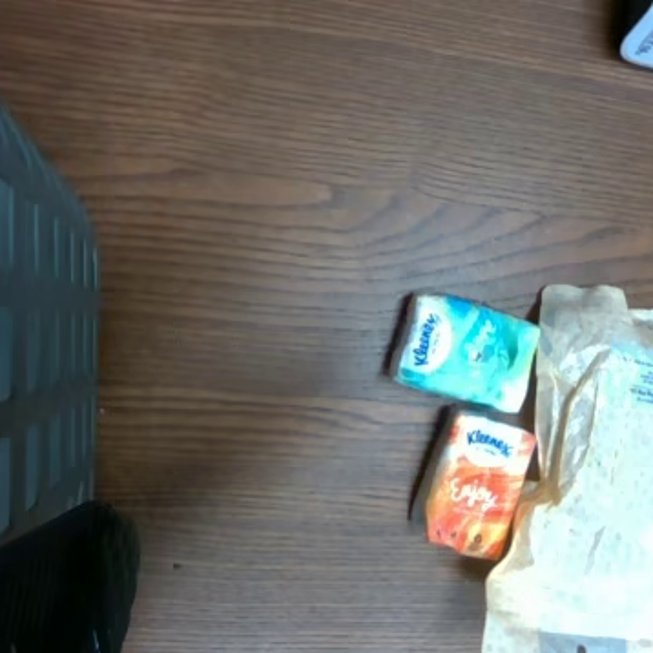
Judging by the picture, is the gripper right of the orange pack at x=486, y=449 or left of it? -> left
Is the gap between the gripper fingertips and the blue tissue pack at x=466, y=352 larger than 52 cm, measured in a straight line? -> No
